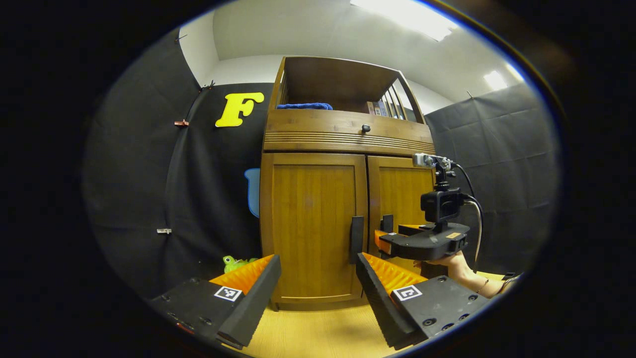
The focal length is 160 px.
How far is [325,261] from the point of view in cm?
38.4

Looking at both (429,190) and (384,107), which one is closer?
(429,190)

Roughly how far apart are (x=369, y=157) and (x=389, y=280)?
388mm

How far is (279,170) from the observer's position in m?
0.404

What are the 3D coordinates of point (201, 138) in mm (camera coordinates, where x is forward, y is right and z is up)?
(776, -718, 307)

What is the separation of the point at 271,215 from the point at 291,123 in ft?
0.972

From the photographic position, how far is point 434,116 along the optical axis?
42.17 inches

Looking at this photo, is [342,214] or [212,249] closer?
[342,214]

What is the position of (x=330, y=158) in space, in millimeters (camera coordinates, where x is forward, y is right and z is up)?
(419, 37, 69)

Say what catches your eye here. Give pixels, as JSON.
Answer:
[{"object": "wood floor", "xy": [318, 333]}]

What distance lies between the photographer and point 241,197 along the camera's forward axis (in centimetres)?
81.7

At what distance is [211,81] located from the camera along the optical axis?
839 millimetres

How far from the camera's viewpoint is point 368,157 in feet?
1.394

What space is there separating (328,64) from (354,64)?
0.130m

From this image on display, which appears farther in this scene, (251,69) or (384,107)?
(251,69)

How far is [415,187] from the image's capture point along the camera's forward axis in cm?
42.5

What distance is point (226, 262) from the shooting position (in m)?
0.438

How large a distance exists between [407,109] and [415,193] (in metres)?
1.137
